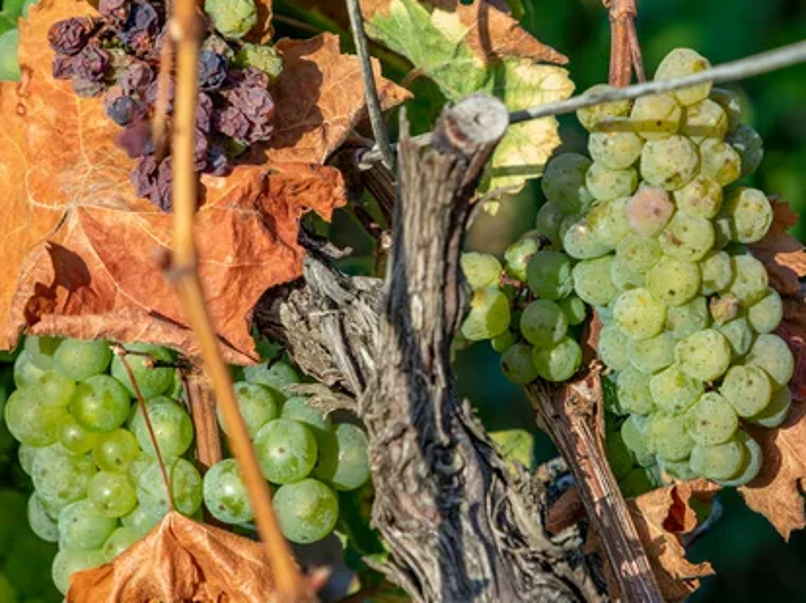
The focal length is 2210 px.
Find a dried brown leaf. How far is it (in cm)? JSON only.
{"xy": [111, 234], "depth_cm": 56.7}
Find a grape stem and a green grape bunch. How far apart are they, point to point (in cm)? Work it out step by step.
Grape stem: pixel (146, 421), depth ≈ 59.3 cm
Green grape bunch: pixel (653, 283), depth ≈ 55.8 cm
Offset across the image ≈ 13.6 cm
Depth offset = 59.3 − 55.8 = 3.5 cm
Straight-line distance = √(offset across the image² + depth offset²) = √(13.6² + 3.5²) = 14.0 cm
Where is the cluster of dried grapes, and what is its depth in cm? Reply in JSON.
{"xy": [137, 67], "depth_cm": 55.9}
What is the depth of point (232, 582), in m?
0.58
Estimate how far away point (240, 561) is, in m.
0.58
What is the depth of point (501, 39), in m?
0.62
